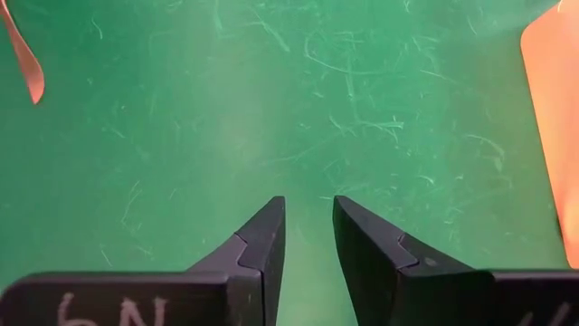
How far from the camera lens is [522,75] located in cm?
26.9

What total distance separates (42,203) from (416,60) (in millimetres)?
373

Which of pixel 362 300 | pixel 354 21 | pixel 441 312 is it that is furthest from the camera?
pixel 354 21

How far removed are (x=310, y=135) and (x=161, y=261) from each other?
0.183 m

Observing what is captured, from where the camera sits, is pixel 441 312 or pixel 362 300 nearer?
pixel 441 312

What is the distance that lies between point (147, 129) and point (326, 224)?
18.8cm

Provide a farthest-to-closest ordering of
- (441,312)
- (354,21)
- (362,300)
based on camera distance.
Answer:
(354,21) > (362,300) > (441,312)

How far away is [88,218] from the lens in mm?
275

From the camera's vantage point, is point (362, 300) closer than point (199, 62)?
Yes

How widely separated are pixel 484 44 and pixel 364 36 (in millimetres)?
111

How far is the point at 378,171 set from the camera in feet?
0.896

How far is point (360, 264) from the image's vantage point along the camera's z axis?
81 mm

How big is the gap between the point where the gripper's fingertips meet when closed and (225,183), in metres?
0.179

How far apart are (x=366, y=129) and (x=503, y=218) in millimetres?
152

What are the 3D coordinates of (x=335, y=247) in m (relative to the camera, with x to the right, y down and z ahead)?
(0.043, 0.078, 0.275)

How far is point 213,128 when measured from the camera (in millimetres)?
273

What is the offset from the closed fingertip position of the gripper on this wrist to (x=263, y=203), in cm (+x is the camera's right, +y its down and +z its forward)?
(-3.4, 1.9, 16.6)

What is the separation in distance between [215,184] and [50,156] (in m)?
0.158

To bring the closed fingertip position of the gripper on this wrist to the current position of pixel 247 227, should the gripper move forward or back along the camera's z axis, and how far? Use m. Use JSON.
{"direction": "back", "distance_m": 0.031}

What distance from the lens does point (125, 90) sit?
0.272 m

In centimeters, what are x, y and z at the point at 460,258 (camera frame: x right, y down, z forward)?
(16.0, 8.9, 27.3)

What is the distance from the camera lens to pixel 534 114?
26.9cm

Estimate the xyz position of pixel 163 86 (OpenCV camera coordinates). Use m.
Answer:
(-0.116, -0.071, 0.272)

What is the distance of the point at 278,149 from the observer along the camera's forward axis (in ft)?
0.897

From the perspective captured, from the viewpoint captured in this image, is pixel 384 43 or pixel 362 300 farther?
pixel 384 43

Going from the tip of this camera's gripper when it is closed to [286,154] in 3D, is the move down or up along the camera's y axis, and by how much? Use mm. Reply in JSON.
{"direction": "up", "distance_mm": 27}

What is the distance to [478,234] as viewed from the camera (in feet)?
0.893
